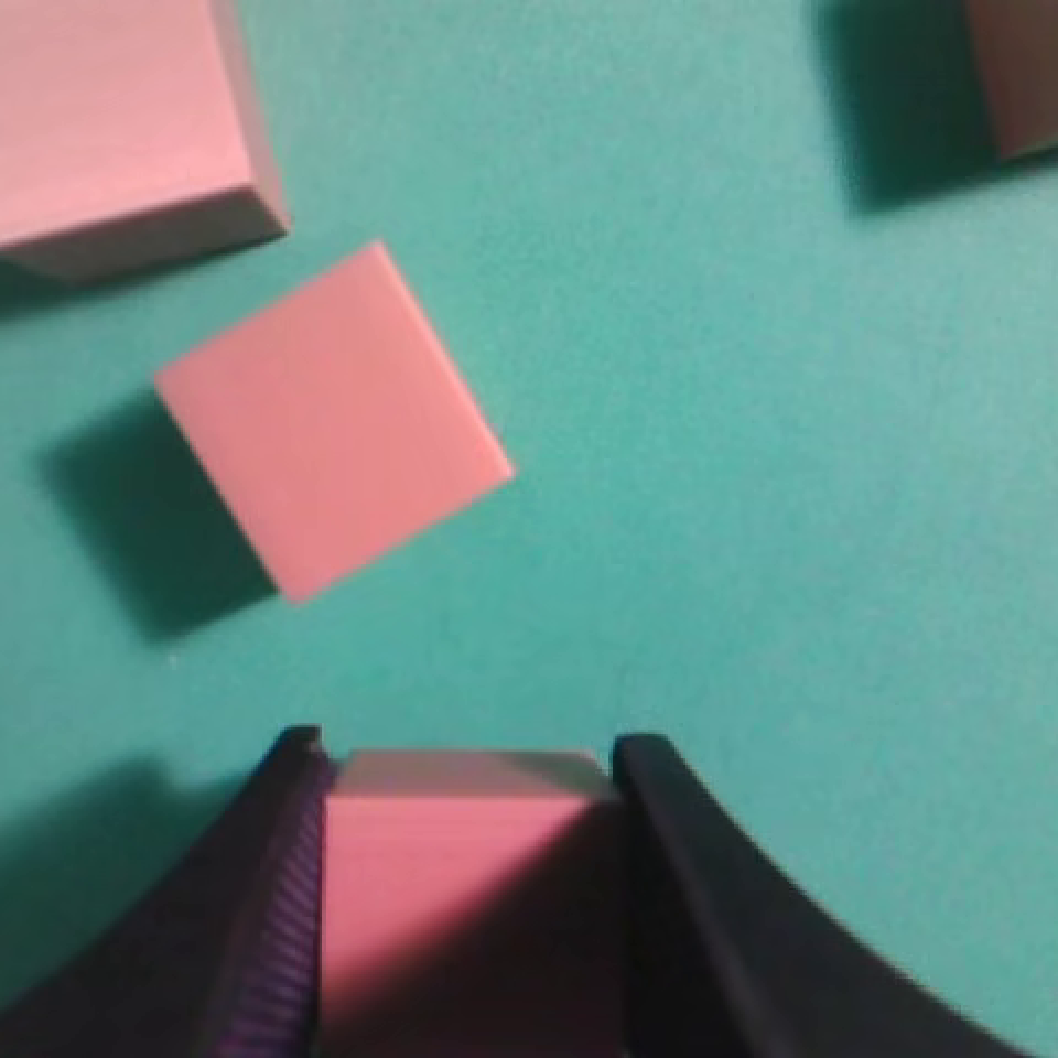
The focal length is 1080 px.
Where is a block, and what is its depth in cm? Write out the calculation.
Location: (331, 419)
Edge pixels: (265, 309), (402, 541)
Apparent span = √((402 − 265)² + (541 − 309)²) = 269 px
Actual span ≈ 2.9 cm
Distance = focal length × actual span / apparent span = 1080 × 2.9 / 269 = 11.6 cm
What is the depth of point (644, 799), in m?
0.101
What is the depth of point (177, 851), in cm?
15.0
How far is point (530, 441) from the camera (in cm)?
14.9
